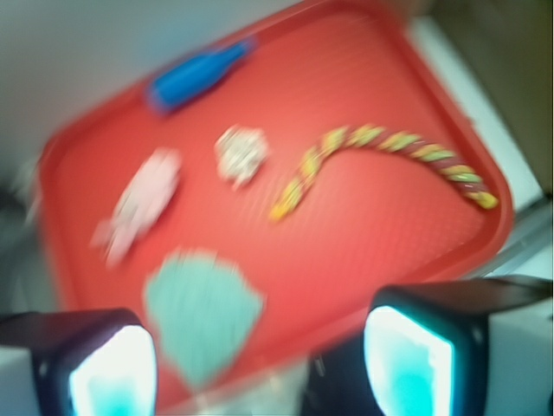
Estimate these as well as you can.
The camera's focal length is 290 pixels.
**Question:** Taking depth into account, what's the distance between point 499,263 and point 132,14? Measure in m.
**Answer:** 0.439

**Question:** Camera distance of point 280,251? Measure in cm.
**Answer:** 28.2

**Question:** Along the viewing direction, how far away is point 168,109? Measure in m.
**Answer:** 0.321

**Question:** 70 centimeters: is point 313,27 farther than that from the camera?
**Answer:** No.

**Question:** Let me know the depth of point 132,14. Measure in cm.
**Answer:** 27.4

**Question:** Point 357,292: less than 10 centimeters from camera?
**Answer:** No.

